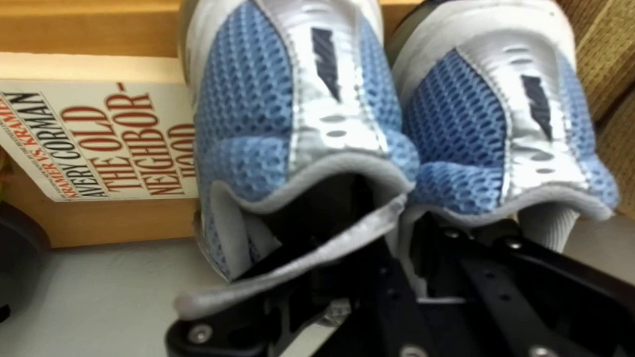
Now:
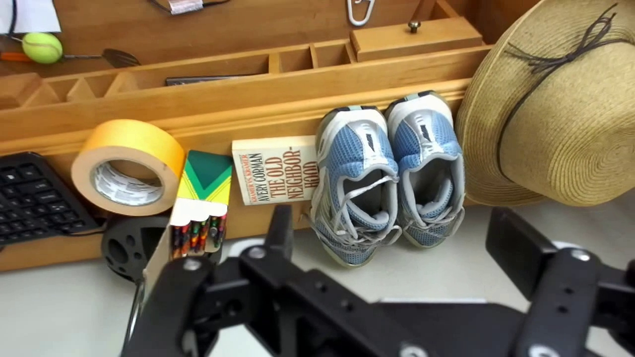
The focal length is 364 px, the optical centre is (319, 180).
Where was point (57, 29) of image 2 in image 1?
out of view
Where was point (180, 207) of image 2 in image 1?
out of view
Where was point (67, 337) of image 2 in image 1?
out of view
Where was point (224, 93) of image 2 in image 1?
out of view
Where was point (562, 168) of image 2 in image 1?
out of view
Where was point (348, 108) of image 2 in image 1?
out of view
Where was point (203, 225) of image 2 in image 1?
out of view
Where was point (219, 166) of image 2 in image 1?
out of view
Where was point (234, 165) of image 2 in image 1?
out of view
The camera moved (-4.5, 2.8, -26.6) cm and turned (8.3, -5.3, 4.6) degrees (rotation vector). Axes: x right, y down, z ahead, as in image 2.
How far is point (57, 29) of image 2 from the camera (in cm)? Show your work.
Same point in image 1: out of view, so can't triangulate
Estimated depth ≈ 73.2 cm
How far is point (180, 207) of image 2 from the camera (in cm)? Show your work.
Same point in image 1: out of view, so can't triangulate
Estimated depth ≈ 39.3 cm
